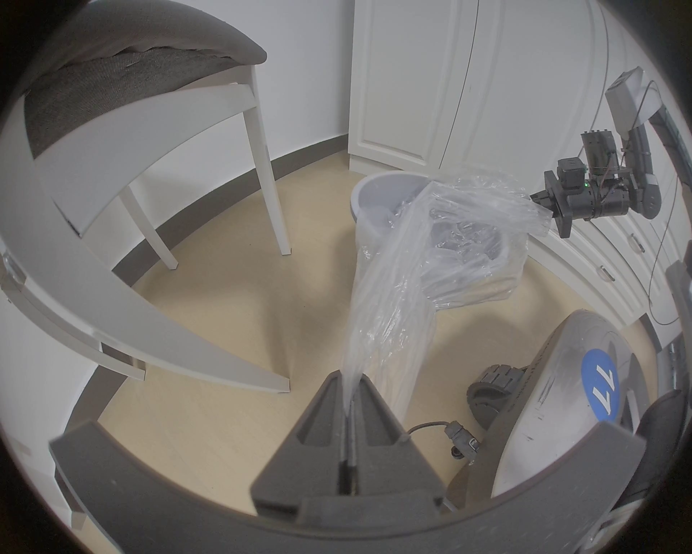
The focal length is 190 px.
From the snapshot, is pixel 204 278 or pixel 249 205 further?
pixel 249 205

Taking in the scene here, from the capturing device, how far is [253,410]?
10.79 inches

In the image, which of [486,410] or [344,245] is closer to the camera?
[486,410]

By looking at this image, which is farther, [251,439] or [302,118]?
[302,118]

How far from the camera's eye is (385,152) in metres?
0.640

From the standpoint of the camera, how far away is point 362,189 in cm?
25.4

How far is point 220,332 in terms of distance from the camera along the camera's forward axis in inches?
13.88

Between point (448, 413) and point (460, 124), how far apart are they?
76.9cm

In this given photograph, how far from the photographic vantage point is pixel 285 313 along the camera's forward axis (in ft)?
1.274

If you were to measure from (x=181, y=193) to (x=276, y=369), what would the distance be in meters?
0.605

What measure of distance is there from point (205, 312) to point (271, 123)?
708 mm

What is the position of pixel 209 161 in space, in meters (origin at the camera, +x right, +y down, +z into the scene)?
(-0.448, -0.383, 0.465)

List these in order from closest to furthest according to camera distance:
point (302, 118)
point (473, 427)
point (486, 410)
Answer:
point (486, 410), point (473, 427), point (302, 118)

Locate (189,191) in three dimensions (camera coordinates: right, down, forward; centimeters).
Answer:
(-50.9, -28.1, 46.0)

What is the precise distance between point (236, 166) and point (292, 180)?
24.7cm

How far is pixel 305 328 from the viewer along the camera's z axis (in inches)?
14.70

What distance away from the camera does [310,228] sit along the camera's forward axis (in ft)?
1.816

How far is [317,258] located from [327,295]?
0.375ft

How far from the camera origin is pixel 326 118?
0.756 m

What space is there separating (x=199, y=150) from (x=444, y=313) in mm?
845

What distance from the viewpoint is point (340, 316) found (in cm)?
39.2

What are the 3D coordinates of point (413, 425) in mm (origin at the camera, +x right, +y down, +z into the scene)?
(122, 264, 266)

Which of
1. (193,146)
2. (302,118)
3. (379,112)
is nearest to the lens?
(193,146)
